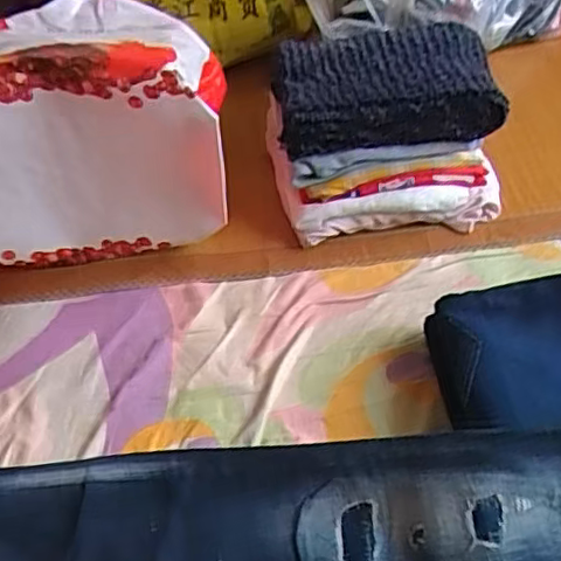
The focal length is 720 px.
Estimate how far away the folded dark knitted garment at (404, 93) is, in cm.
98.6
